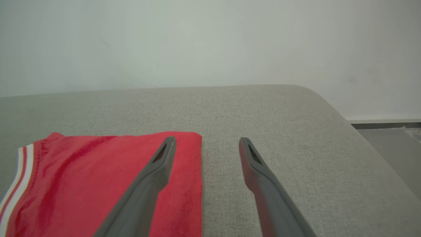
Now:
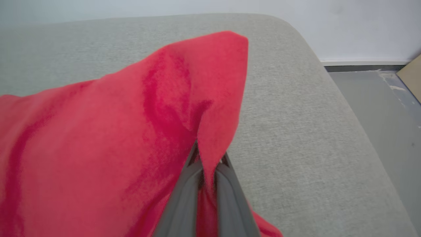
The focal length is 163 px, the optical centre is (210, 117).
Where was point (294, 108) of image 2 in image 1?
[325, 138]
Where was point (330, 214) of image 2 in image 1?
[363, 201]
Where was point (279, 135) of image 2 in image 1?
[317, 152]
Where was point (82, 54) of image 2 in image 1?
[185, 103]
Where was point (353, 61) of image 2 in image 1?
[376, 120]
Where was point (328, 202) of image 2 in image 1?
[360, 194]
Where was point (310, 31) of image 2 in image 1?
[330, 96]
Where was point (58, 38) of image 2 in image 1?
[167, 94]
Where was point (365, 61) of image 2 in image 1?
[387, 120]
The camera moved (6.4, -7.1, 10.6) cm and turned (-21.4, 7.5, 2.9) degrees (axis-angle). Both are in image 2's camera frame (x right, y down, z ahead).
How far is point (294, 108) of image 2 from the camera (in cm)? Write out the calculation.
In image 1: (325, 138)
Lens distortion: small
With the camera's turn undone = (325, 138) rotated by (21.4, -7.5, -2.9) degrees = (297, 72)
Disparity in y = 72 - 108 = -36 px
Pixels from centre = 72 - 117 = -45 px
Depth = (focal length · move down - pixels from centre · move ahead) / disparity = (163 · (-7.1) - (-45) · 10.6) / (-36) = (-1157.3 - (-477)) / (-36) = -680.3 / (-36) = 18.9 cm
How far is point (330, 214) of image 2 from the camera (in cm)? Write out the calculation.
In image 1: (363, 201)
Lens distortion: too large to triangulate
Depth by eye ≈ 13.6 cm
